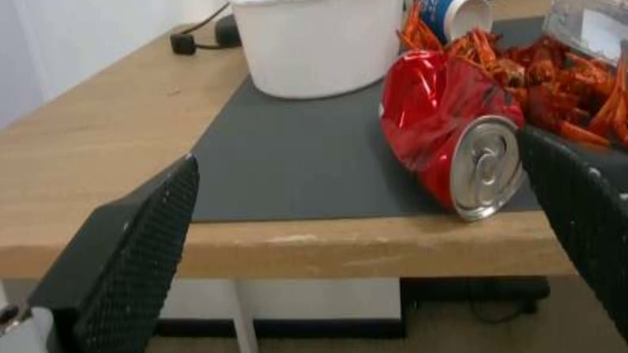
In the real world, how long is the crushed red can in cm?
12.5 centimeters

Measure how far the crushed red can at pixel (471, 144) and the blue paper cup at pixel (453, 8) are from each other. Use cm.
27.0 centimeters

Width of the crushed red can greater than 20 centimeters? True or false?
false

